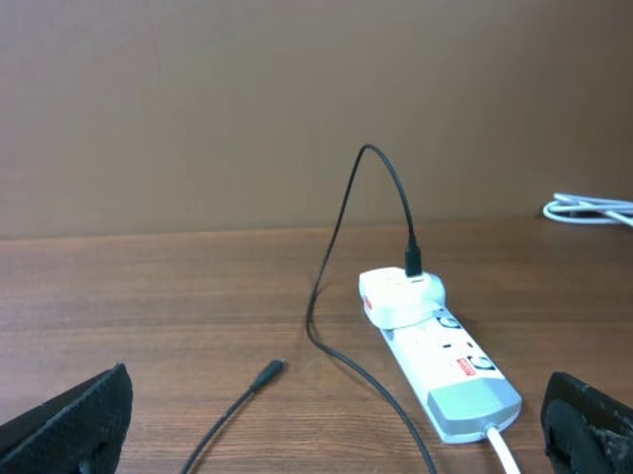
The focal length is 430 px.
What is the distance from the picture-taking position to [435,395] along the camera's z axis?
0.297 m

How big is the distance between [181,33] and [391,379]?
47.1 centimetres

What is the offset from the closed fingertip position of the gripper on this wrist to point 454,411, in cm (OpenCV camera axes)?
(8.8, 8.3, 18.8)

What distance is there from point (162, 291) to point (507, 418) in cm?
37.9

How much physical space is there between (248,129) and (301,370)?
34.7cm

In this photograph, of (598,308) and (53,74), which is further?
(53,74)

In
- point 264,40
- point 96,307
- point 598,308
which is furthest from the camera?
point 264,40

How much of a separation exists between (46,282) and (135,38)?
1.052 feet

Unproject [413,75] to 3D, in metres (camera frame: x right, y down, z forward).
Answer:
(0.125, -0.208, 0.543)

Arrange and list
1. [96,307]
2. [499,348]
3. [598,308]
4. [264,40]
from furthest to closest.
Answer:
1. [264,40]
2. [96,307]
3. [598,308]
4. [499,348]

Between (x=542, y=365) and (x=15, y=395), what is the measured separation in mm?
439

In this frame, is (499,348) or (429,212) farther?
(429,212)

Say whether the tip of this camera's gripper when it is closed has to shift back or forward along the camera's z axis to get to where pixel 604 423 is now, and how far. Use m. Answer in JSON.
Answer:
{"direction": "back", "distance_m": 0.024}

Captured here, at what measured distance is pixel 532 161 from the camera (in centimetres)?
58.5

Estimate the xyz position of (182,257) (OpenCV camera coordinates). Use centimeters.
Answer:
(-17.6, 2.7, 57.4)

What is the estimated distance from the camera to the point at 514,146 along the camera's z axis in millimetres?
577

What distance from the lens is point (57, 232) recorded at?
660mm

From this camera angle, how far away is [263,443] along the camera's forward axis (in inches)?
11.85

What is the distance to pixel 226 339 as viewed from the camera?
0.412 meters

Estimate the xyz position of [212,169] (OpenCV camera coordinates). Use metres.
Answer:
(-0.144, -0.095, 0.608)

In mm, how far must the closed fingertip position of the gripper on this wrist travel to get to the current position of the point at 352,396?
256

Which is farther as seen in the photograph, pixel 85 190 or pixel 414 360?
pixel 85 190

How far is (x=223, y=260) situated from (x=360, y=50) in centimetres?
31.8

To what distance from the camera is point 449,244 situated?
0.557 metres

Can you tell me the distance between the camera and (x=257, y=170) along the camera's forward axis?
606mm

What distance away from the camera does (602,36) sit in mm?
511

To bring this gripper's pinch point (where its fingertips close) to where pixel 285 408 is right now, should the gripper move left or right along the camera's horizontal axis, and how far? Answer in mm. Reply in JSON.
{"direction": "left", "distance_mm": 28}
